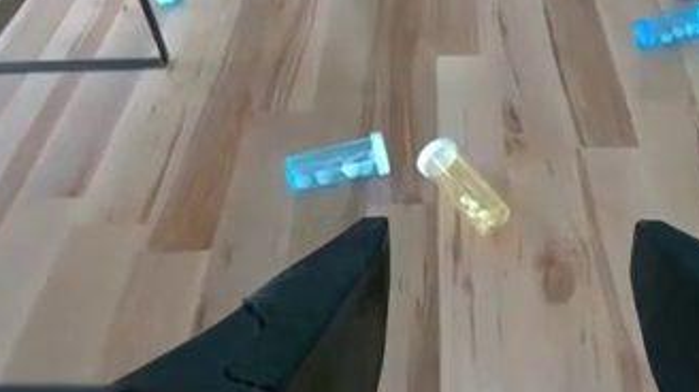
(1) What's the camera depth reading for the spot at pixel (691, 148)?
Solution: Estimated at 42 centimeters.
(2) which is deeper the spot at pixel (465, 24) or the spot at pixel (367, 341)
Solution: My answer is the spot at pixel (465, 24).
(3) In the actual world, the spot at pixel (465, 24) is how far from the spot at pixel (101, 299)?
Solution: Roughly 32 centimeters.
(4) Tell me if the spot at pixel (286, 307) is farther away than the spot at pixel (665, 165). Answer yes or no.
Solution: no
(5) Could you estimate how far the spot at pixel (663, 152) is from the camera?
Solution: 42 centimeters.
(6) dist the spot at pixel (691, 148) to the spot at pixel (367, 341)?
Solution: About 40 centimeters apart.
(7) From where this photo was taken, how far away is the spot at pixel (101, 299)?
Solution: Estimated at 41 centimeters.
